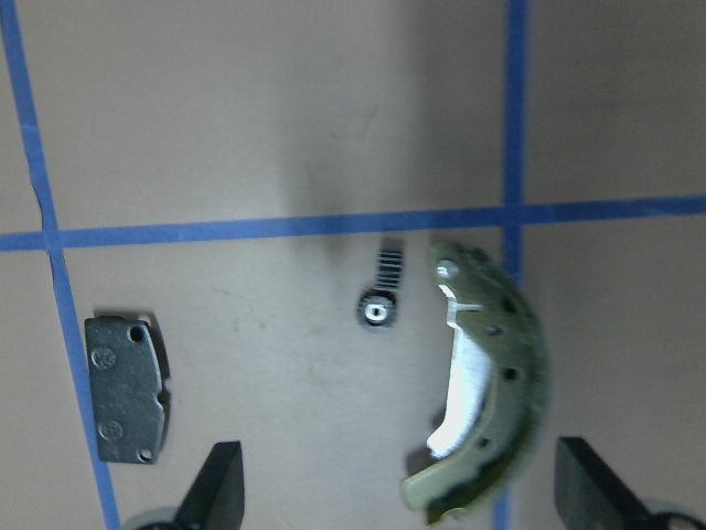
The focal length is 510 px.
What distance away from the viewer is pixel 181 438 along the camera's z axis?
298 millimetres

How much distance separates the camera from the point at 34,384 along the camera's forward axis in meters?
0.294

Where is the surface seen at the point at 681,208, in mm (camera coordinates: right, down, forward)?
(159, -27, 250)

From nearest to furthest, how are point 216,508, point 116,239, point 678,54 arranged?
point 216,508 → point 678,54 → point 116,239

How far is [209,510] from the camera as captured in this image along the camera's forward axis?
0.113m

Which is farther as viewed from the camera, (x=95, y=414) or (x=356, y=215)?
(x=95, y=414)

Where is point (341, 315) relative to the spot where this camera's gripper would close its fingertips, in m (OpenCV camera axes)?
(-0.021, -0.031, 0.112)

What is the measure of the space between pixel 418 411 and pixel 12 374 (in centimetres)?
23.4

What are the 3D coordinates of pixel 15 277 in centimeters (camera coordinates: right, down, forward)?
(-18.7, 0.7, 27.8)

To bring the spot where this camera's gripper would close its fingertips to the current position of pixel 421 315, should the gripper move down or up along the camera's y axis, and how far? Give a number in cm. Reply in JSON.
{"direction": "up", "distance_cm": 3.1}

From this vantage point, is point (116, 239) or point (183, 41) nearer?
point (183, 41)

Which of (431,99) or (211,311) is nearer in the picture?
(431,99)

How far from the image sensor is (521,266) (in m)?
0.261

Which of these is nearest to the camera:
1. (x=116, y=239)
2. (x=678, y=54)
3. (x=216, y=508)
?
(x=216, y=508)

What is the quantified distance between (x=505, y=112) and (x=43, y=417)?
308 millimetres

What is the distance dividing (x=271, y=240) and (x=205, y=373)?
0.087m

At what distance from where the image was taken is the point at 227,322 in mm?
277

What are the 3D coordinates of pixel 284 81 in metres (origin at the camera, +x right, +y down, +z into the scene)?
(-0.035, -0.087, 0.244)

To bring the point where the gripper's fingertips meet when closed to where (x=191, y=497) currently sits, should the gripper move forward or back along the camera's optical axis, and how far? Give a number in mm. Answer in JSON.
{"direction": "back", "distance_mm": 46}

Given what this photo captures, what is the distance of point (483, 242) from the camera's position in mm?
259

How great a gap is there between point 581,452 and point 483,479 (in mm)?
150

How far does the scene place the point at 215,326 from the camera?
0.278 m

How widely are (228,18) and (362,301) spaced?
15.2 cm

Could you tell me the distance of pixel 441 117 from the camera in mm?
244

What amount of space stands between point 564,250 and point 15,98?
0.935ft

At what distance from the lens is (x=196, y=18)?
0.239m

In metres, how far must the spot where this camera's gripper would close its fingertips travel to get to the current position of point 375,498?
0.161
